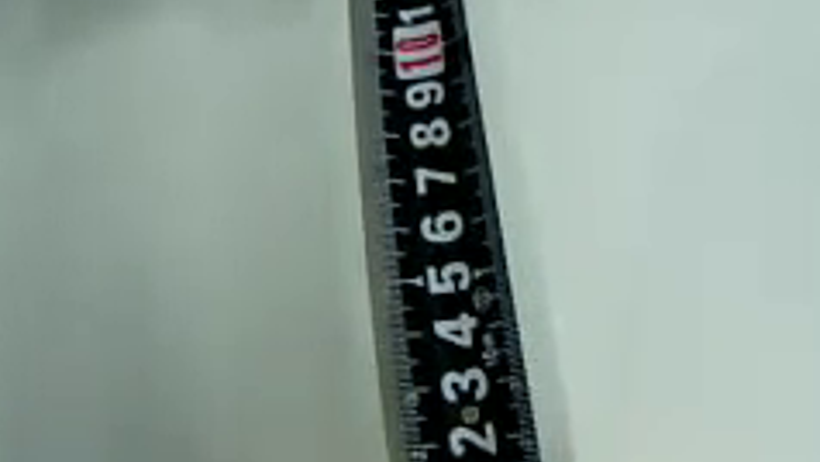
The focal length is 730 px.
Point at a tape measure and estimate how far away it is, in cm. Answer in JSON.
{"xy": [456, 380], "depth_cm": 12.2}
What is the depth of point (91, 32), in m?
0.178
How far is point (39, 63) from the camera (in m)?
0.174
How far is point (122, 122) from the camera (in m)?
0.165
